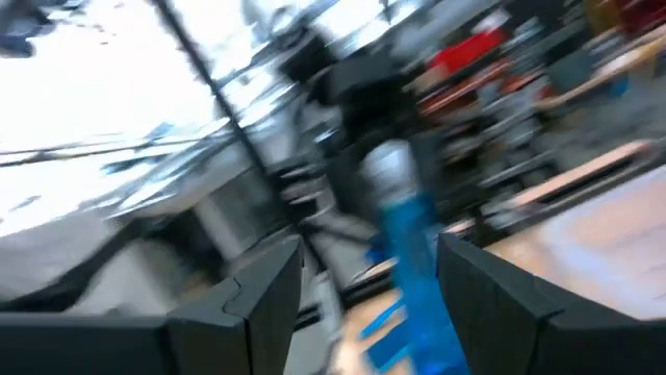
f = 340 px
[request] do i go right to grab the bottle at pixel (389, 171)? True or false?
[reply] True
[request] How much does the wrist need to advance for the fingertips to be even with the bottle at pixel (389, 171)? In centimeters, please. A rough figure will do. Don't use digits.
[reply] Fifteen centimetres
